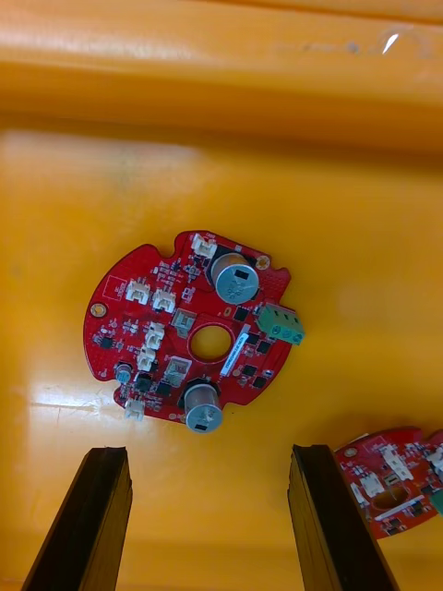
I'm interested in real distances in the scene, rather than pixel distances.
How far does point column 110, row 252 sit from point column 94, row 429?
0.095 meters
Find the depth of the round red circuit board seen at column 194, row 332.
0.157 meters
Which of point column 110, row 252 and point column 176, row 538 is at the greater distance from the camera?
Point column 176, row 538
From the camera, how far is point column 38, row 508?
0.204 meters
